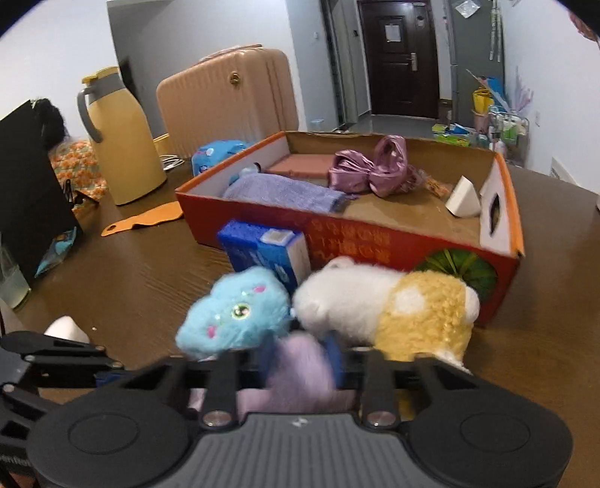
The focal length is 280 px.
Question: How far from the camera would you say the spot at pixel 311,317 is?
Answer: 6.4 inches.

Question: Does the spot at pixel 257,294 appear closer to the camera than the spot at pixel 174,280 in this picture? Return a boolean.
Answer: True

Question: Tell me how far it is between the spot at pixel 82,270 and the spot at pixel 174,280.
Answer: 8.2 inches.

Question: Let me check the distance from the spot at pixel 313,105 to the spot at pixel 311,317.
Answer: 116.2 inches.

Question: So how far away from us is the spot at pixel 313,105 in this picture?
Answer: 99.8 inches.

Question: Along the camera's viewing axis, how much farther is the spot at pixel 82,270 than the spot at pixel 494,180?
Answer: 3.4 inches.

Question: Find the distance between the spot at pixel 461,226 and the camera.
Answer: 10.4 inches.

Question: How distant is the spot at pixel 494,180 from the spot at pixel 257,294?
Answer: 10.9 inches.

